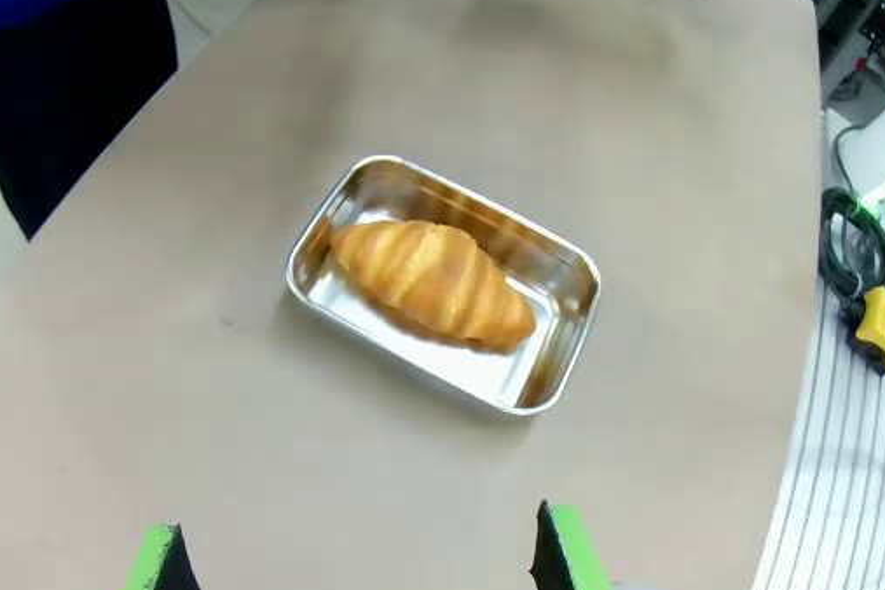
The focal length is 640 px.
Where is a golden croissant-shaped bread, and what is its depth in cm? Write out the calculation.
Position in the image: (425, 267)
Edge pixels: (336, 234), (534, 319)
Size in the image = sqrt((534 - 336)**2 + (319 - 234)**2) = 215 px
Real size ~ 14.5 cm
Distance = focal length * real size / size in the image = 640 * 14.5 / 215 = 43.2 cm
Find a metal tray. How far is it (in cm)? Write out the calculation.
Position in the image: (521, 381)
Edge pixels: (317, 214), (578, 350)
Size in the image = sqrt((578 - 317)**2 + (350 - 214)**2) = 294 px
Real size ~ 19.2 cm
Distance = focal length * real size / size in the image = 640 * 19.2 / 294 = 41.8 cm
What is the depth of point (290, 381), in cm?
41.3
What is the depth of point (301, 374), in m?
0.414
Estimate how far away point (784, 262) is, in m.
0.483
